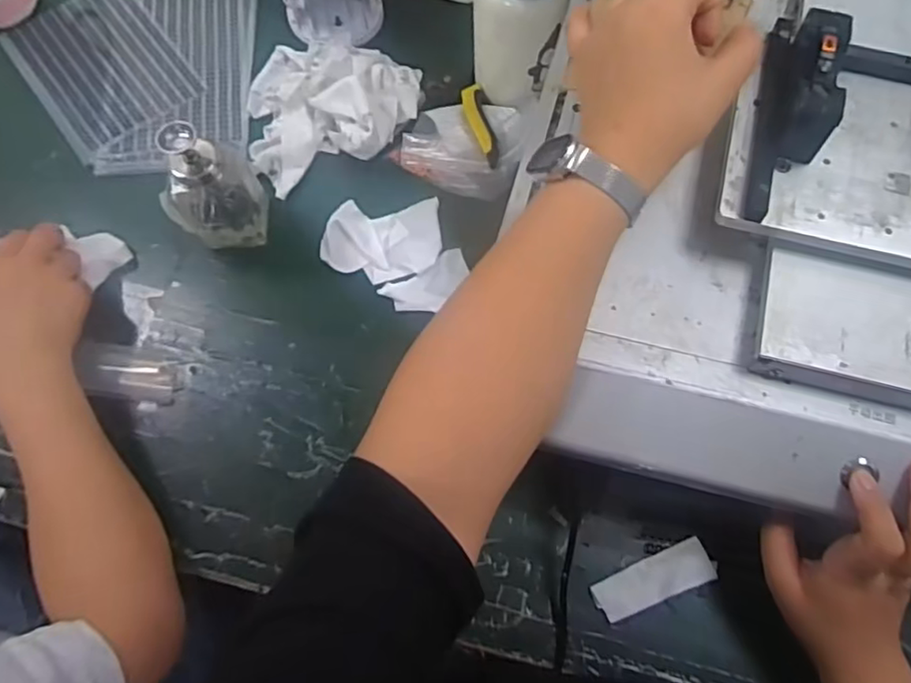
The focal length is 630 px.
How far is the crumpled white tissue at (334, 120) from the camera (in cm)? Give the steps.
Endpoints: (246, 105), (419, 105)
Actual size ≈ 15.6 cm
Apparent size = 419 − 246 = 173 px
Depth = focal length × actual size ÷ apparent size = 630 × 15.6 ÷ 173 = 56.8 cm
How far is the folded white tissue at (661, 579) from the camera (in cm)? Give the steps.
Endpoints: (596, 605), (708, 556)
Actual size ≈ 9.1 cm
Apparent size = √((708 − 596)² + (605 − 556)²) = 122 px
Depth = focal length × actual size ÷ apparent size = 630 × 9.1 ÷ 122 = 47.0 cm
